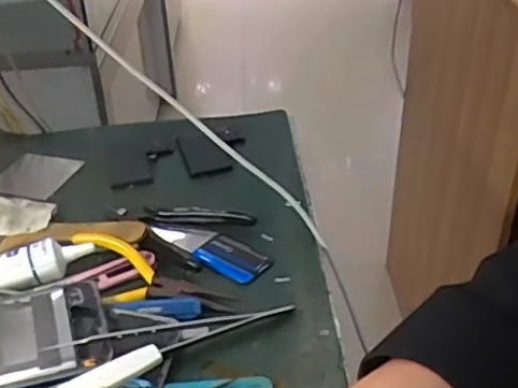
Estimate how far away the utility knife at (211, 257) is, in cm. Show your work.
Edges: (151, 227), (255, 280)
True size across the view ≈ 8.6 cm
Size in pixels = √((255 - 151)² + (280 - 227)²) = 117 px
Focal length ≈ 630 px
Distance from the camera = focal length · true size / size in pixels = 630 · 8.6 / 117 = 46.3 cm
